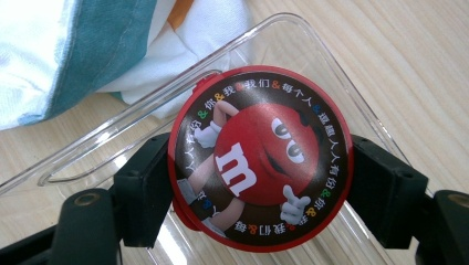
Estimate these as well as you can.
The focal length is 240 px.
Prompt: To grasp the round red tin, what opening width is needed (cm)? Reply in plain English.
Response: A gripper closing on the round red tin needs an opening of about 6 centimeters.

Prompt: Depth to the round red tin, please. (Unit: cm) Reply in plain English.
Response: Along the camera's viewing axis, the round red tin is 7 centimeters out.

